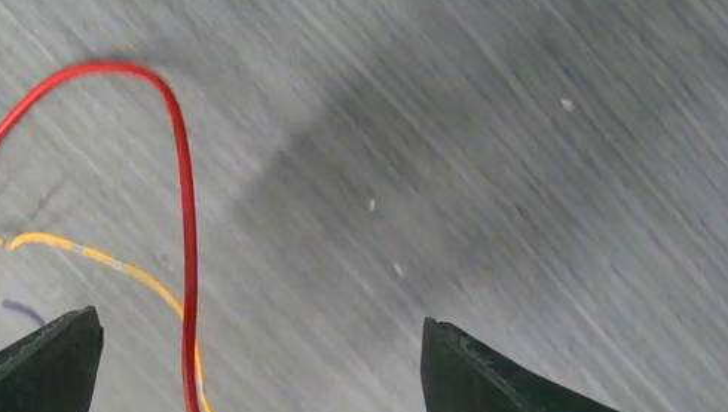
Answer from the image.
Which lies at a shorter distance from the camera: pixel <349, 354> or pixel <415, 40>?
The nearer one is pixel <415, 40>.
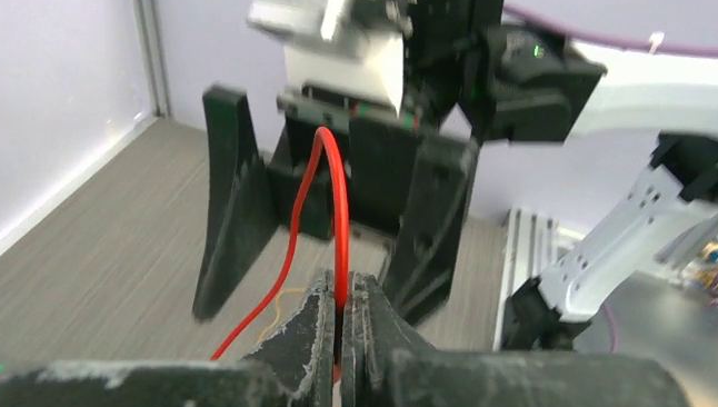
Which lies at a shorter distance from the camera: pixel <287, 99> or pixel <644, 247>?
The nearer one is pixel <287, 99>.
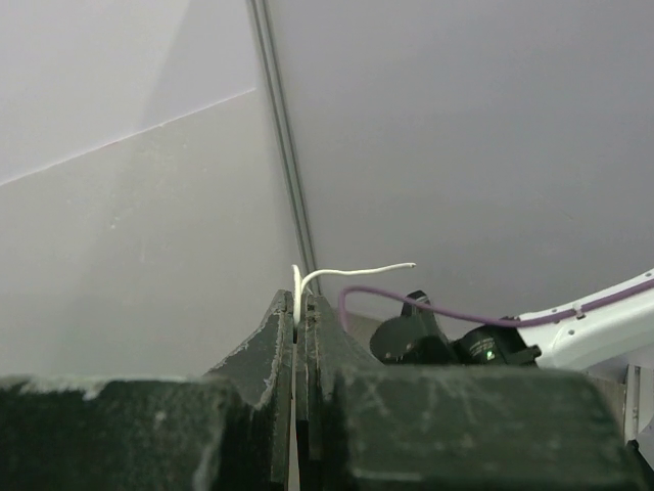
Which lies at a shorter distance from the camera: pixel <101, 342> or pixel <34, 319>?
The nearer one is pixel <34, 319>.
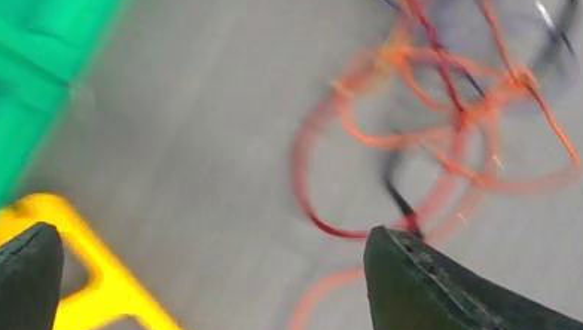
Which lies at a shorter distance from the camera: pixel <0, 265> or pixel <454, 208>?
The nearer one is pixel <0, 265>.
